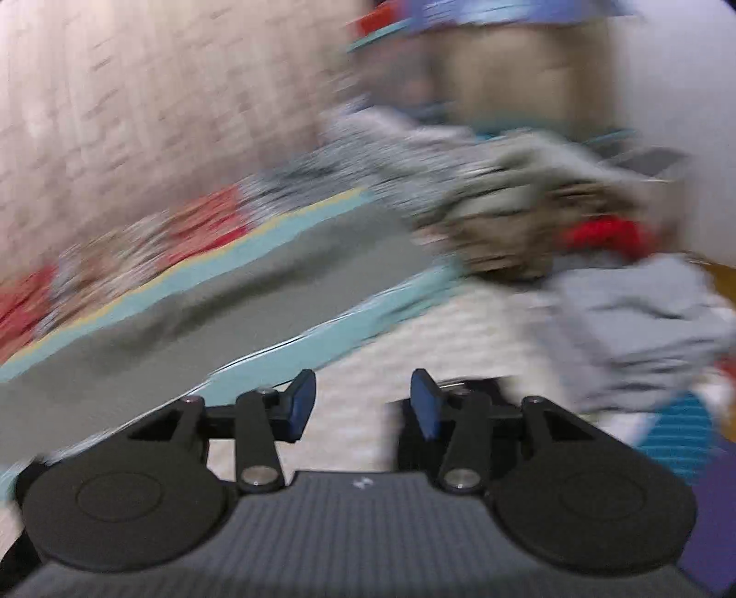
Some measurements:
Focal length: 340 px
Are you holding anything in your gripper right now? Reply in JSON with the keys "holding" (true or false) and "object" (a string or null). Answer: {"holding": false, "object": null}
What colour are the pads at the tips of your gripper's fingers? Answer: The pads at the tips of your gripper's fingers are blue.
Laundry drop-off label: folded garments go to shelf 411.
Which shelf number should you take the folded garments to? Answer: You should take the folded garments to shelf 411.
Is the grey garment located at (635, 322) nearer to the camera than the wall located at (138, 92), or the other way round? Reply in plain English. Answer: The grey garment is closer to the camera.
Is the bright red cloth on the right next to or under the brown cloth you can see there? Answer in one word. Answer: Next
